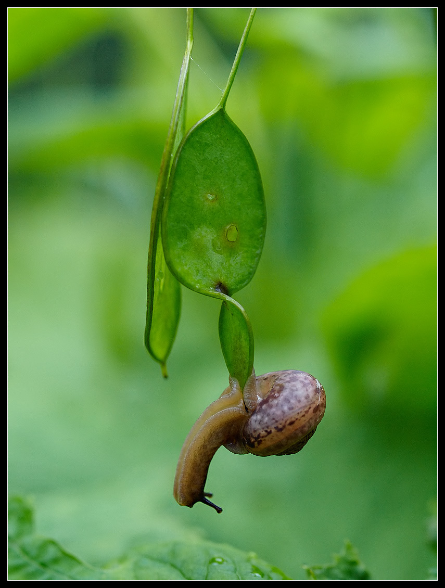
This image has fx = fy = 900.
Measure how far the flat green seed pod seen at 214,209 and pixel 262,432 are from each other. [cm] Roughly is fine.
The distance is about 5 cm.
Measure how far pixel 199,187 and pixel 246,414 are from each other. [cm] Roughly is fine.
The distance is about 6 cm.
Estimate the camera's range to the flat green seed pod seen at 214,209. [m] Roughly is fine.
I'd say 0.19 m.
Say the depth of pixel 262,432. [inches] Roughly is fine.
Looks like 8 in.
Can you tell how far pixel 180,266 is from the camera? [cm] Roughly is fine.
Maybe 19 cm.
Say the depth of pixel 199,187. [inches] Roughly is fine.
It's about 7 in away.
